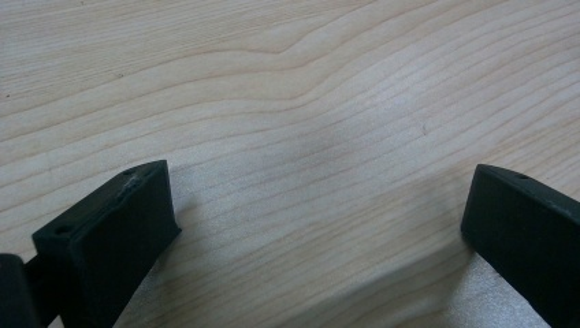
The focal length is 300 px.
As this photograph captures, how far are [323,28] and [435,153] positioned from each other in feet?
0.240

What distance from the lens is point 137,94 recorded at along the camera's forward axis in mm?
116

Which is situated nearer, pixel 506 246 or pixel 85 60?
pixel 506 246

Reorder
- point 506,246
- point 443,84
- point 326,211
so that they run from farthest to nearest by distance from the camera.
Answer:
point 443,84
point 326,211
point 506,246

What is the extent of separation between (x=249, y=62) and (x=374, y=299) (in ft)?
0.327

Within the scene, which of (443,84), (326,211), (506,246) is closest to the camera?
(506,246)

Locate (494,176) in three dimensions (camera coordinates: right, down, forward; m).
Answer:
(0.053, 0.003, 0.075)

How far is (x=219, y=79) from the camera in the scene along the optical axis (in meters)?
0.120

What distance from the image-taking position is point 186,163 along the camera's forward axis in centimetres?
10.5

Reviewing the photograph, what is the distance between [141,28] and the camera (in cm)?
13.1

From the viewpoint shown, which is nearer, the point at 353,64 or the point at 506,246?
the point at 506,246

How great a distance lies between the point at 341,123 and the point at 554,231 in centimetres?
6.9

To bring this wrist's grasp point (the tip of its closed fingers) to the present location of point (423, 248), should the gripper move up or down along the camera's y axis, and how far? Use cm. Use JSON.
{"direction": "down", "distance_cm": 2.0}

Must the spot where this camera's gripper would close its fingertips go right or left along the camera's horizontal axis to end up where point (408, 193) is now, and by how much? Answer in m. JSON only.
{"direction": "right", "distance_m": 0.030}

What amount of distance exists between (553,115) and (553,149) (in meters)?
0.016

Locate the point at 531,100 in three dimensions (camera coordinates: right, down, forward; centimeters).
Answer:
(9.7, -2.5, 11.7)

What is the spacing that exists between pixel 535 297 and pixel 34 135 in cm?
16.0

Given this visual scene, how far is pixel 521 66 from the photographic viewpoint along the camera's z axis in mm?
125

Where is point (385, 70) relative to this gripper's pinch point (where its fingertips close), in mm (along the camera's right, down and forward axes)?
(29, -45, 10)

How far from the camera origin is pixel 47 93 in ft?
0.381

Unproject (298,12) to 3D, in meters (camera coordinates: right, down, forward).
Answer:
(0.005, -0.070, 0.136)

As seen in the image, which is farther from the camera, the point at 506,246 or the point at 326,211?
the point at 326,211

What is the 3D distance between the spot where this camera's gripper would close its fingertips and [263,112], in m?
0.033

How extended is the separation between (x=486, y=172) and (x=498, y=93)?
2.40 inches

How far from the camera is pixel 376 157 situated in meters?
0.106

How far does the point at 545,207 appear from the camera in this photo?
2.47 inches

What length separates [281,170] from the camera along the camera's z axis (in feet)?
0.340
